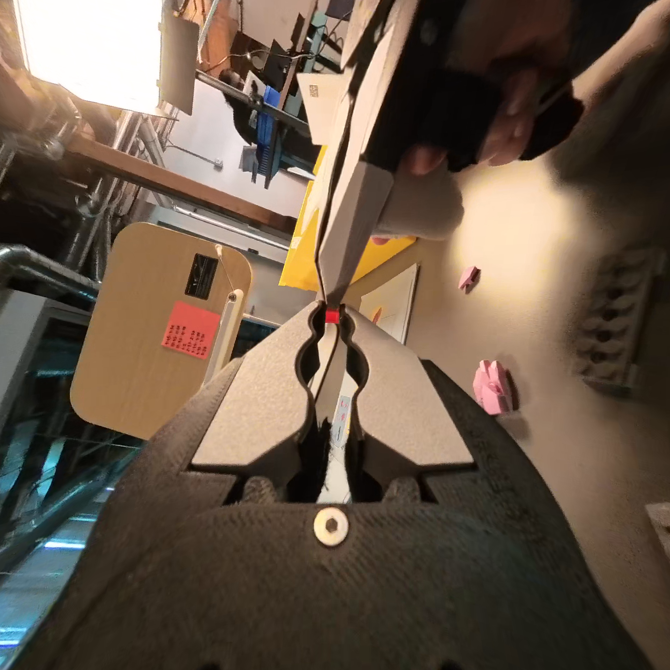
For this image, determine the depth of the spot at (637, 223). 10.8 centimetres.
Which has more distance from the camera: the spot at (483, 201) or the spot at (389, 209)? The spot at (483, 201).
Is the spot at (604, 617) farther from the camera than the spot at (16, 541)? No.
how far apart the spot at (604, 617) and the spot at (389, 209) 12.4 centimetres.
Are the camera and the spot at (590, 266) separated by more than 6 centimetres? Yes.
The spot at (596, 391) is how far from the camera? 10.5 centimetres.
